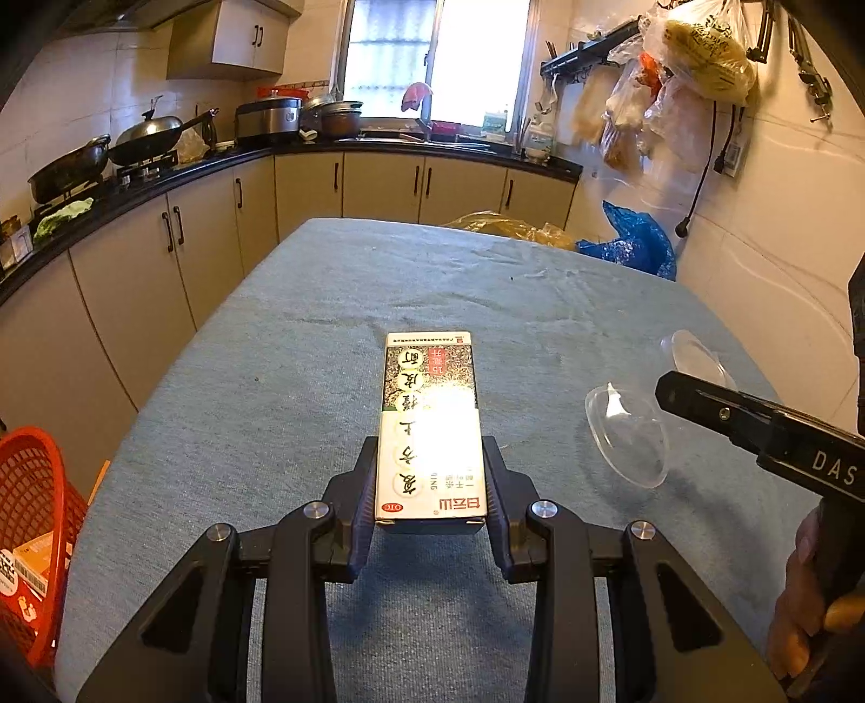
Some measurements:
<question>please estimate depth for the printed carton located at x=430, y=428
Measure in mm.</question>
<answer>111 mm</answer>
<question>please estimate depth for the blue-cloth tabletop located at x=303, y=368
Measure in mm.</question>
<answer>216 mm</answer>
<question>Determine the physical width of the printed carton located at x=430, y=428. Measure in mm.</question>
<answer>35 mm</answer>
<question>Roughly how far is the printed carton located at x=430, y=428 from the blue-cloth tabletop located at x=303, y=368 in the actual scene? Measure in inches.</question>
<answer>5.4 in</answer>
